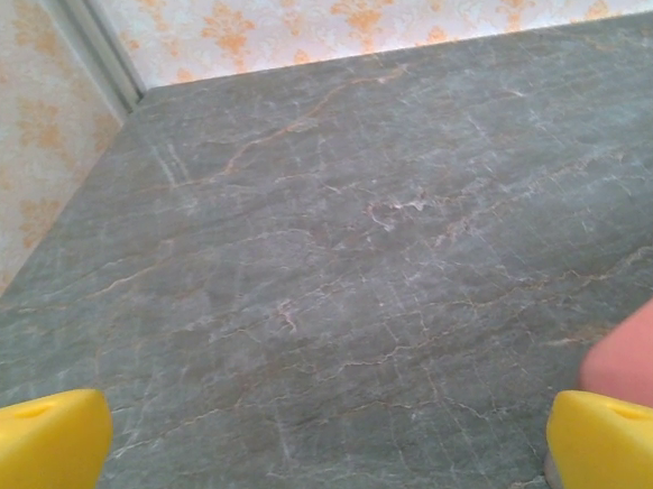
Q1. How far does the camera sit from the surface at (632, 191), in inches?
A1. 10.0 inches.

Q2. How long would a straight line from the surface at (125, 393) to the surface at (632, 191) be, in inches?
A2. 12.2 inches.

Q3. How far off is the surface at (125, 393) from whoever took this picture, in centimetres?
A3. 24.0 centimetres.

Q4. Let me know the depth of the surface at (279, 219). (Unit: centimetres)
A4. 30.5 centimetres.

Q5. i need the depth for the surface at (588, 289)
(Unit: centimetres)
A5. 21.9 centimetres.

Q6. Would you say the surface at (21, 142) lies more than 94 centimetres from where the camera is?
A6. No.

